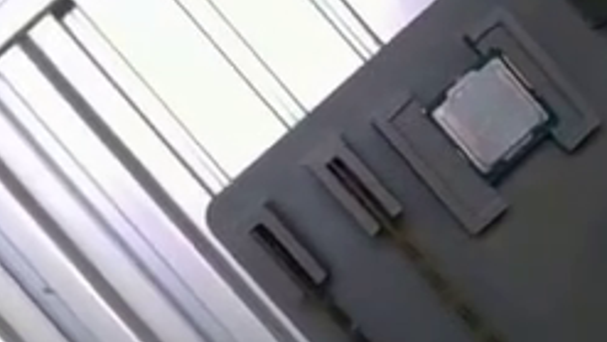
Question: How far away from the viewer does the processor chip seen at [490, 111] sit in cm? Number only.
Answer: 35.6

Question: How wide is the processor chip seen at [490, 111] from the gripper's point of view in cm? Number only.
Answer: 3.2

